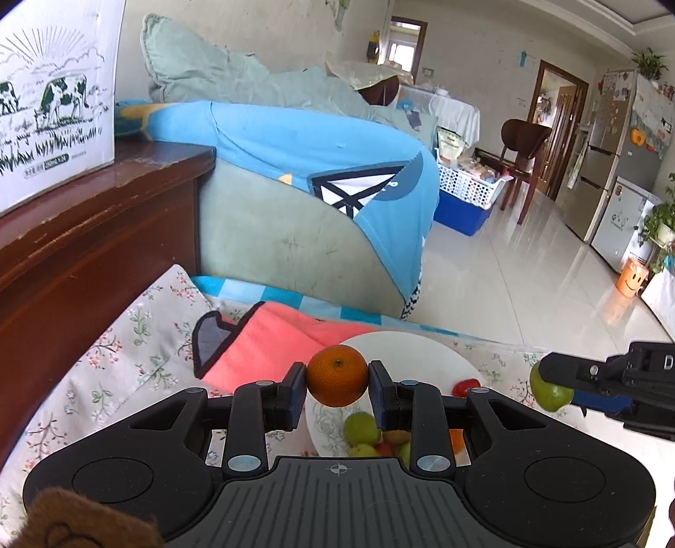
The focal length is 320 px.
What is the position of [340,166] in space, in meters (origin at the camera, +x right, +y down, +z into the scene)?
(0.004, -0.126, 0.365)

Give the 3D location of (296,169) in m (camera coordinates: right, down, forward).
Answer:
(-0.049, -0.127, 0.375)

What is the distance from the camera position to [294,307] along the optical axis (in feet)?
1.40

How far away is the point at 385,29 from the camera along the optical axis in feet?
8.91

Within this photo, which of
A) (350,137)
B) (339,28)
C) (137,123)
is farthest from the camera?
(339,28)

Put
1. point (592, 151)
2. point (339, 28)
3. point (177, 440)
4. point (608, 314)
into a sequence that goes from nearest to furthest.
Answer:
point (177, 440) < point (608, 314) < point (339, 28) < point (592, 151)

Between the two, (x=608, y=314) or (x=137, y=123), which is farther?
(x=608, y=314)

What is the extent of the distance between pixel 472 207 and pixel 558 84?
389.5cm

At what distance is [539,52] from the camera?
302.5 centimetres

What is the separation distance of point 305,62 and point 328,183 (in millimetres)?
1416

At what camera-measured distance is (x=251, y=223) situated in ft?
1.41

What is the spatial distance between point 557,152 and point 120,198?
5091mm

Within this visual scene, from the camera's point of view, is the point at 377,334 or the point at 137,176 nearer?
the point at 137,176

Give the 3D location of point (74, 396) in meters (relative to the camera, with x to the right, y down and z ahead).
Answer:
(-0.237, 0.105, 0.202)

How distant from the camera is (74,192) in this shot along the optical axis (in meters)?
0.21

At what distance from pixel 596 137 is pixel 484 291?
2.71m

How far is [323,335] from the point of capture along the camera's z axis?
0.34m

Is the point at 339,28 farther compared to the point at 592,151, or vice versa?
the point at 592,151

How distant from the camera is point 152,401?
25.3 cm

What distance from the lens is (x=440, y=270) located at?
51.43 inches

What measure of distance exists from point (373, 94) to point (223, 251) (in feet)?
5.80

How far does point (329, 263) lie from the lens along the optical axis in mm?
430

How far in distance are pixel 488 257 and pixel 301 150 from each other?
141.9 centimetres
